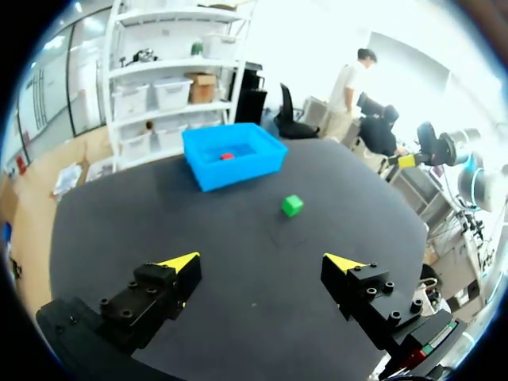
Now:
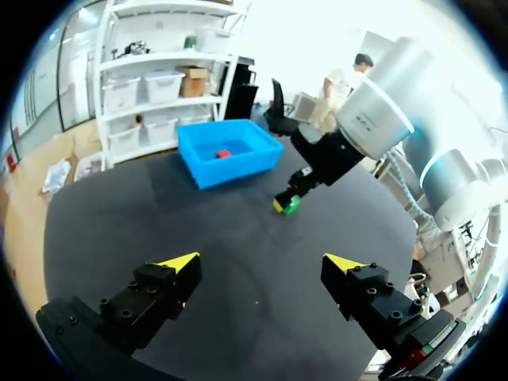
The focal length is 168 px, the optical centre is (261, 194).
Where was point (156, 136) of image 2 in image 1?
[167, 142]
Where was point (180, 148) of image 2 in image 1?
[186, 151]
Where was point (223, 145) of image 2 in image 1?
[227, 148]
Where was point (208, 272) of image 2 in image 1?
[208, 272]
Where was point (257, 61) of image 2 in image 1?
[265, 67]
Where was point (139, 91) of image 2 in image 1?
[148, 98]
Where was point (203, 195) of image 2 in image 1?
[207, 197]
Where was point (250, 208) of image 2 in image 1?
[254, 210]
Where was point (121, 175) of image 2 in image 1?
[128, 178]
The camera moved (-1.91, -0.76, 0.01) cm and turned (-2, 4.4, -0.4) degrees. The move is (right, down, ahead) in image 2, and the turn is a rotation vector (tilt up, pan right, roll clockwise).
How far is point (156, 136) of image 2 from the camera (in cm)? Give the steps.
Same point in image 1: (167, 142)
Lens distortion: too large to triangulate
Depth ~ 118.8 cm
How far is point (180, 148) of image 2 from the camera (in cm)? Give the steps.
Same point in image 1: (186, 151)
Lens distortion: too large to triangulate
Depth ~ 36.7 cm
